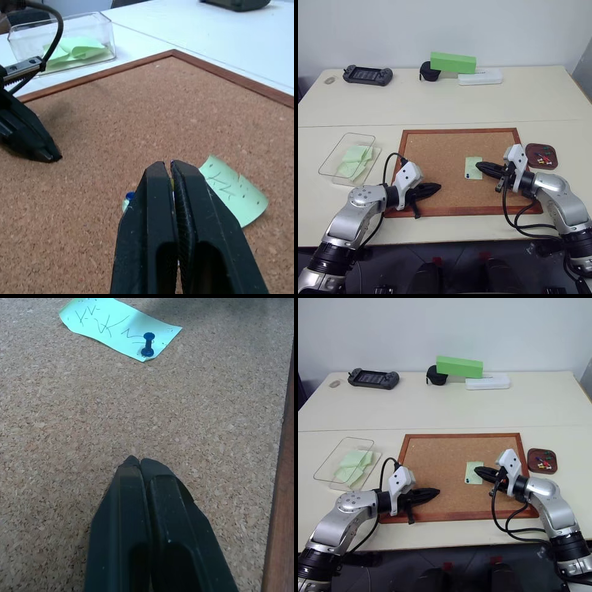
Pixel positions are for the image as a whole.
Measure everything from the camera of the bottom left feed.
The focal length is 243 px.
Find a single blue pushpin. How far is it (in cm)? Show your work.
Pixel: (147, 346)
Edge pixels: (147, 356), (148, 332)
Apparent size = sqrt((148 - 147)**2 + (356 - 332)**2) = 24 px
True size ~ 1.3 cm
Distance from the camera = focal length * true size / apparent size = 243 * 1.3 / 24 = 13.2 cm
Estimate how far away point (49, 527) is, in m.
0.089
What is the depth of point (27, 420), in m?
0.115
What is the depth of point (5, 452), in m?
0.105
